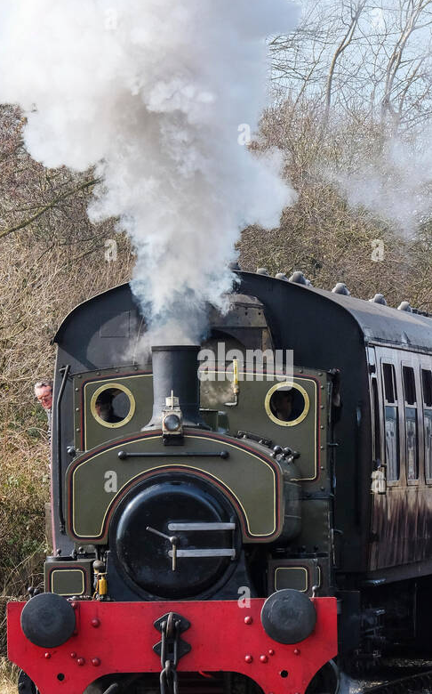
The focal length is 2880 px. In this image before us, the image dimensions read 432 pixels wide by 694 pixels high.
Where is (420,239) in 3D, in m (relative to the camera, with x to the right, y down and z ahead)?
(3.62, -1.90, 51.05)

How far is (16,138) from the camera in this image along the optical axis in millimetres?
38785

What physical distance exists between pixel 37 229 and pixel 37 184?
6.48 feet

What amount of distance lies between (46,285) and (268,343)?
18.5m

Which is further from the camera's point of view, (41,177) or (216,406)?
(41,177)

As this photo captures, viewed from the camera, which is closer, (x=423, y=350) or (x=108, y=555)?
(x=108, y=555)

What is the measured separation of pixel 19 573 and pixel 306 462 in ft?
30.0

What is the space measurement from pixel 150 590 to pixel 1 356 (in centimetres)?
1888

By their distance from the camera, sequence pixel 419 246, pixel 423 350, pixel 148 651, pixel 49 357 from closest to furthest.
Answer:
pixel 148 651, pixel 423 350, pixel 49 357, pixel 419 246

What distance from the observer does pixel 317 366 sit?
66.7 feet

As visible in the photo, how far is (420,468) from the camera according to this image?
23.1 metres

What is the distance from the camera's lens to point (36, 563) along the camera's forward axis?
27122mm

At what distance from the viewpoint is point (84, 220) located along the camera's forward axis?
43.5 metres

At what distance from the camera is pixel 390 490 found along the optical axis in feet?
69.5

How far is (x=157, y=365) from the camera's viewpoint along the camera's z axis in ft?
56.8

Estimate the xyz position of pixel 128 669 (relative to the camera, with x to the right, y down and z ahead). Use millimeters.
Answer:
(-514, 1889, 16845)

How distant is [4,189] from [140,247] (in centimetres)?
2149

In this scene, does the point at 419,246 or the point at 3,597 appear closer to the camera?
the point at 3,597

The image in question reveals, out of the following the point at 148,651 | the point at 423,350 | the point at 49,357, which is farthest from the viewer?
the point at 49,357

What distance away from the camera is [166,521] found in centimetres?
1691

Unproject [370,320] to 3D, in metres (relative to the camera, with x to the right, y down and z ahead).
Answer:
(1.14, -0.19, 21.31)

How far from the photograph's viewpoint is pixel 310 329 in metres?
20.4

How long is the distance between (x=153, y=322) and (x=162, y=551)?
1.64 m
